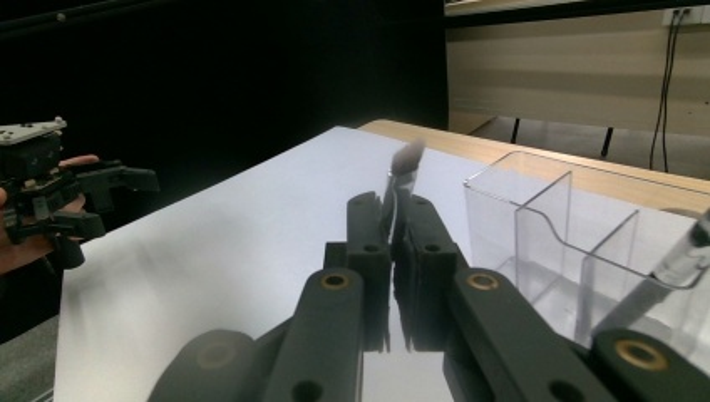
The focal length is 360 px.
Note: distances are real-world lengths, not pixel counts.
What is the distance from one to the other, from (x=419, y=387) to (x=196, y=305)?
9.27 inches

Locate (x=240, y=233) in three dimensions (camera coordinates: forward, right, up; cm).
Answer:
(46.0, -14.4, -4.1)

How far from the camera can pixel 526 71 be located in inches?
56.91

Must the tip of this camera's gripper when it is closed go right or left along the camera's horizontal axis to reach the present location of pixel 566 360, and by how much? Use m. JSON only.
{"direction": "right", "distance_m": 0.021}

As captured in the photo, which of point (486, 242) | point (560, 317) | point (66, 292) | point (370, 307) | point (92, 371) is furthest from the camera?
point (66, 292)

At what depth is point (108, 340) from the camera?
346 millimetres

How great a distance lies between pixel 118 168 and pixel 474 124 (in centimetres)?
198.5

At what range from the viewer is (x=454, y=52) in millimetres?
1654

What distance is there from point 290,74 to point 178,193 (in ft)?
1.91

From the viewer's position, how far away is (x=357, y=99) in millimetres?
1548

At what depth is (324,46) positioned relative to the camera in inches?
54.61

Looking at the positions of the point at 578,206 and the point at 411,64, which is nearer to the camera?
the point at 578,206

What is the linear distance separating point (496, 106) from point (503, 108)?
3.3cm

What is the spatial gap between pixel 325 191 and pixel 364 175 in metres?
0.06

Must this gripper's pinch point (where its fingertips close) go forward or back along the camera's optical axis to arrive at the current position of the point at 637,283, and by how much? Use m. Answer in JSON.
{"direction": "forward", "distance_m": 0.061}

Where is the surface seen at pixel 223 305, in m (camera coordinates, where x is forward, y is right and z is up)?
(0.352, -0.126, -0.101)

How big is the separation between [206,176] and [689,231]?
1.28m

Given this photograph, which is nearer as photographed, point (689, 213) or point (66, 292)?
point (689, 213)

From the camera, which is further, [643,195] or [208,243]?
[208,243]

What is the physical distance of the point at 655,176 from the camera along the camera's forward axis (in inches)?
15.68

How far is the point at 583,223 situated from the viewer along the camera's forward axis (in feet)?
0.82

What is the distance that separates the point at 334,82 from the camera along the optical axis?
1.46m

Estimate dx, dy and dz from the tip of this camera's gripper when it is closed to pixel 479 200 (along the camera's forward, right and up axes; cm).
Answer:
(12.7, 7.4, 0.9)

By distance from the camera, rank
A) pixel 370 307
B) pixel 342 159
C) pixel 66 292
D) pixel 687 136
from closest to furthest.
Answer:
pixel 370 307, pixel 66 292, pixel 342 159, pixel 687 136

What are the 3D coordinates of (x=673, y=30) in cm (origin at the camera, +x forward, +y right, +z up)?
(106.1, 94.1, 50.0)

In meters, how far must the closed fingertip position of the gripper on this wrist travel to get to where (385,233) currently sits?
0.03

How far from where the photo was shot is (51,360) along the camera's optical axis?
1232 mm
